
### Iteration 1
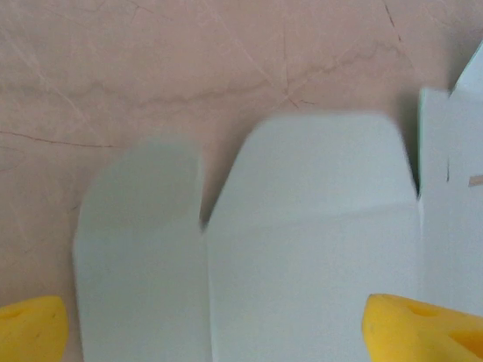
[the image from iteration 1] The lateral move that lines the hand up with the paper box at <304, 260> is 4 centimeters right.

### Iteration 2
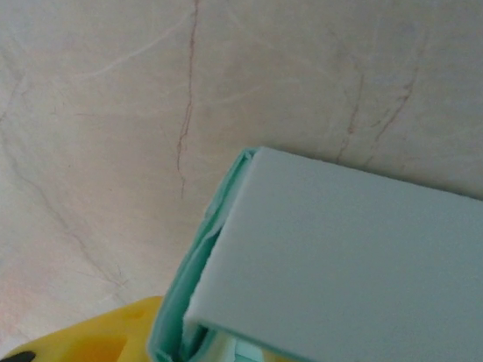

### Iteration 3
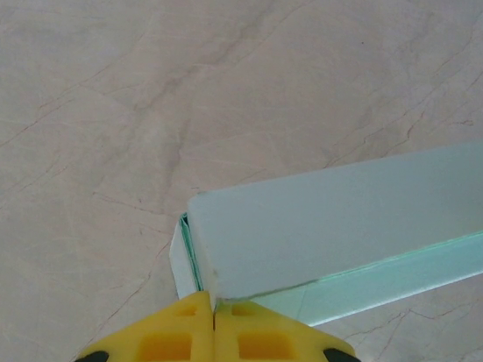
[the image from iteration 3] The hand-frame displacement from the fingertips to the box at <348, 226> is 4 centimeters right, 2 centimeters up and 1 centimeter forward.

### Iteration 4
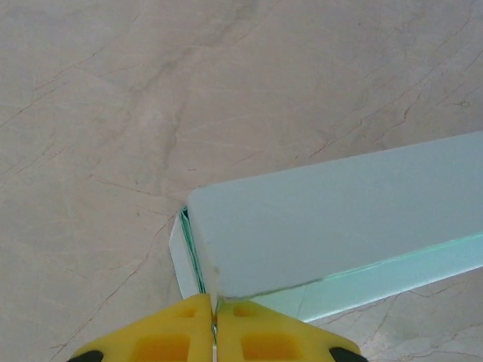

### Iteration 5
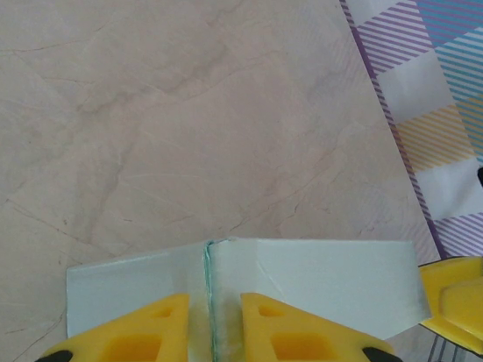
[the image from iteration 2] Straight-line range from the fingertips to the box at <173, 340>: 5 centimeters.
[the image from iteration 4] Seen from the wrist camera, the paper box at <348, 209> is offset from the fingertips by 4 centimeters right.
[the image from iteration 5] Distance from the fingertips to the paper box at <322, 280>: 5 centimeters.
